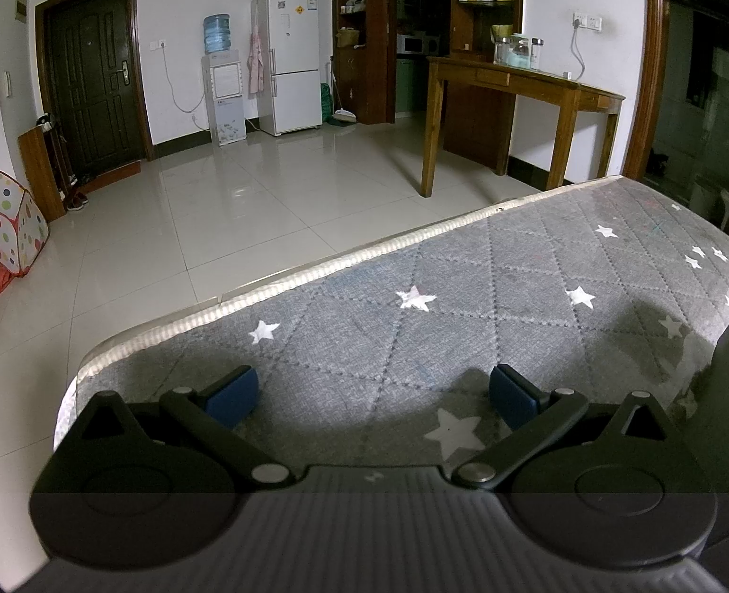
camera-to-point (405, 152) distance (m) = 2.55
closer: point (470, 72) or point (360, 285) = point (360, 285)
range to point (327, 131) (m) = 3.09
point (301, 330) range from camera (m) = 0.18
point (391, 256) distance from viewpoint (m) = 0.23
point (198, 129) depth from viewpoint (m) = 2.85
